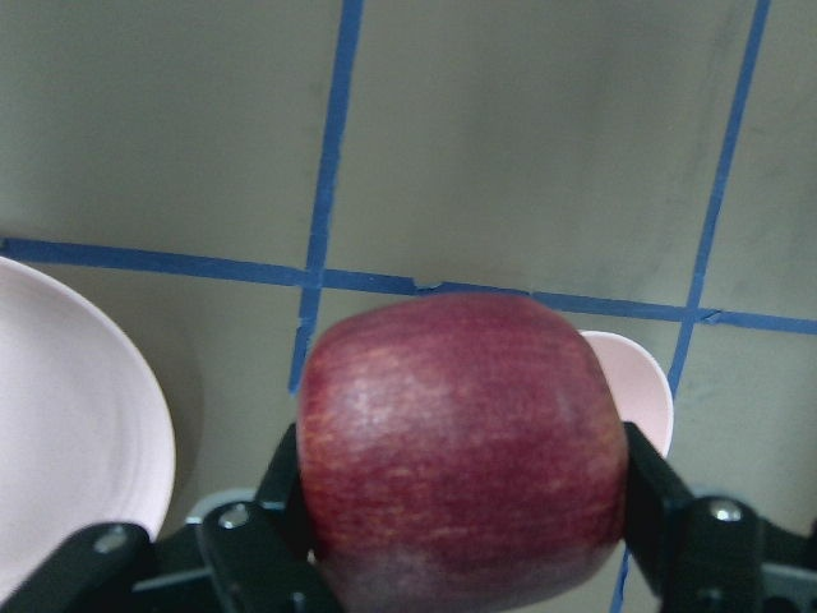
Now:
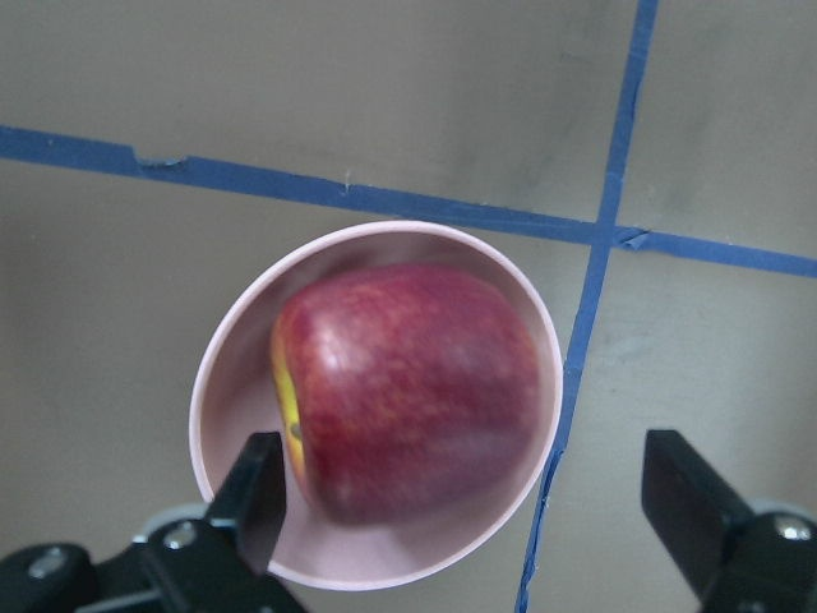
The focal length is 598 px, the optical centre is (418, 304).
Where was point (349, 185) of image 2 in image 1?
[532, 293]
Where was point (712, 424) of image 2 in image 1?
[763, 444]
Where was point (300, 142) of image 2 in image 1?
[505, 268]
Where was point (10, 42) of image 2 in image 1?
[354, 223]
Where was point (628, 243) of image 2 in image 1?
[707, 319]
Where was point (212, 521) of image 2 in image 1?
on the gripper
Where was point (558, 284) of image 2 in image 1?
[659, 349]
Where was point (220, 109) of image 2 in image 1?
[462, 252]
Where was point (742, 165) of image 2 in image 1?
[787, 262]
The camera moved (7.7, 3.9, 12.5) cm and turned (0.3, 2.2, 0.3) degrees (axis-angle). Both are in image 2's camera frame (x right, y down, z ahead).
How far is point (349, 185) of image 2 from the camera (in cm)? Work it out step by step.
Same point in image 1: (532, 293)
Lens distortion: small
Without the rotation = (532, 293) rotated by (-0.3, -2.2, -0.3) degrees = (508, 296)
Parallax in x = 508 - 349 = 159 px
Pixels from centre = 508 - 418 = 90 px
Depth = (focal length * move right - pixels from centre * move ahead) / parallax = (598 * 7.7 - 90 * 12.5) / 159 = (4604.6 - 1125) / 159 = 3479.6 / 159 = 21.9 cm
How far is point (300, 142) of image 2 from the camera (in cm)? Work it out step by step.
Same point in image 1: (505, 268)
Lens distortion: small
Without the rotation = (505, 268) rotated by (-0.3, -2.2, -0.3) degrees = (481, 271)
Parallax in x = 481 - 300 = 181 px
Pixels from centre = 481 - 418 = 63 px
Depth = (focal length * move right - pixels from centre * move ahead) / parallax = (598 * 7.7 - 63 * 12.5) / 181 = (4604.6 - 787.5) / 181 = 3817.1 / 181 = 21.1 cm
